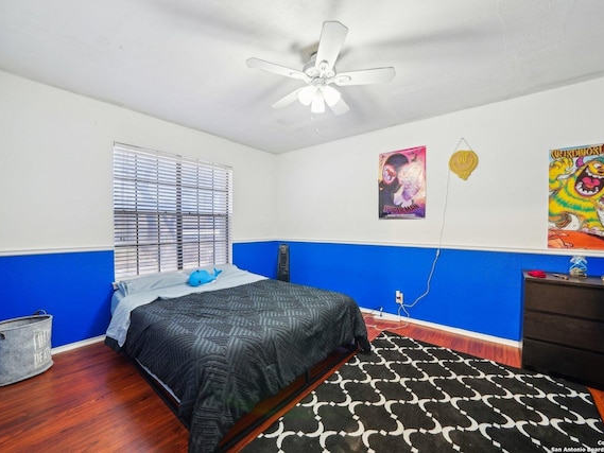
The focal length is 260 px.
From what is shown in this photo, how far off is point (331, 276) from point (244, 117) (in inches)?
102

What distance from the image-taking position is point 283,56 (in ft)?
6.49

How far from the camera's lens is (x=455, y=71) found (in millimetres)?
2171

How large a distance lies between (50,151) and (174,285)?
1772mm

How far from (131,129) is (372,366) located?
355cm

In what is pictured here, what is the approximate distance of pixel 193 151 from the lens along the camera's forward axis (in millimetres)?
3508

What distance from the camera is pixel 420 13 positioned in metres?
1.56

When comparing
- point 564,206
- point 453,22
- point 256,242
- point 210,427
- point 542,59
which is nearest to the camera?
point 210,427

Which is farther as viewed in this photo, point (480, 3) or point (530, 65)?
point (530, 65)

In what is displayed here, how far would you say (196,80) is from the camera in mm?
2296

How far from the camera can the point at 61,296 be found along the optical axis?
2.49m

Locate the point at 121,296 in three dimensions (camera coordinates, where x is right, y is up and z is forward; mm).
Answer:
(-1868, -727, 2656)

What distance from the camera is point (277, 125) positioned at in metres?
3.34

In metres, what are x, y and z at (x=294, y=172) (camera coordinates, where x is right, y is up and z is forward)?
(-0.13, 0.95, 4.50)

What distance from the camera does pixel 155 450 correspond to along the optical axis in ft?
4.74

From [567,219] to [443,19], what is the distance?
7.08 feet

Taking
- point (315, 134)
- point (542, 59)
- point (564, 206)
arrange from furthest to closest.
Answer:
point (315, 134) → point (564, 206) → point (542, 59)

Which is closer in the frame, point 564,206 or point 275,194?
point 564,206

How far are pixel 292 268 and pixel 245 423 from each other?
2.99 m

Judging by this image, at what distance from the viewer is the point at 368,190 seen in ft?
12.0

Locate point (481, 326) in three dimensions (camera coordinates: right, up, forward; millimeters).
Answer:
(1985, -1105, 2827)

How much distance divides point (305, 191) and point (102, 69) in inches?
114

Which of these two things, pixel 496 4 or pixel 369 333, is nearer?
pixel 496 4
